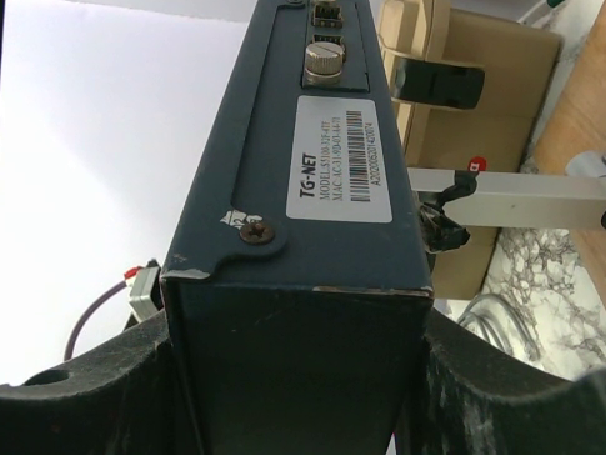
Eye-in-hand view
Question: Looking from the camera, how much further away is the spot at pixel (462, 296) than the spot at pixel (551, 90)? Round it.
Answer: 16 cm more distance.

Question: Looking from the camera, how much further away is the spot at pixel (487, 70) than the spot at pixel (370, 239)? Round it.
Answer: 51 cm more distance.

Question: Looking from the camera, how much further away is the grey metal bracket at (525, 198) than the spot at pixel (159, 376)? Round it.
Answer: 25 cm more distance.

